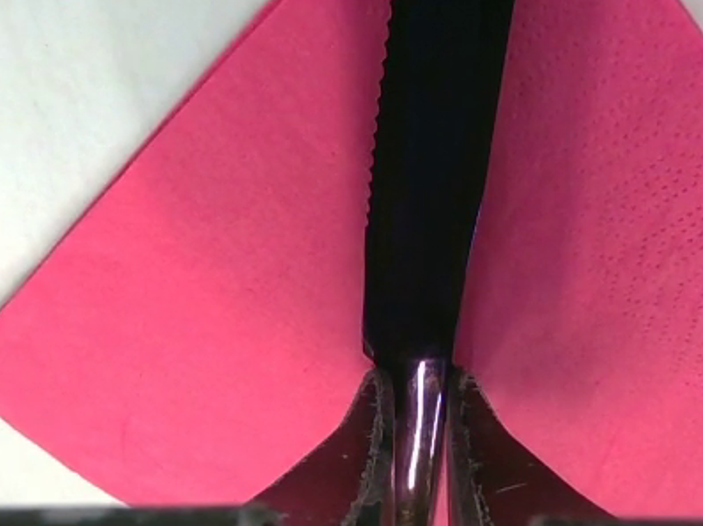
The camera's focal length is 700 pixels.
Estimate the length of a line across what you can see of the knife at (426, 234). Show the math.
True size ≈ 2.0 cm
Opposite edges: (366, 225), (469, 241)
Apparent size = √((469 - 366)² + (241 - 225)²) = 104 px
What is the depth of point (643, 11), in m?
0.101
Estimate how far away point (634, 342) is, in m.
0.140
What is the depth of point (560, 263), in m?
0.131
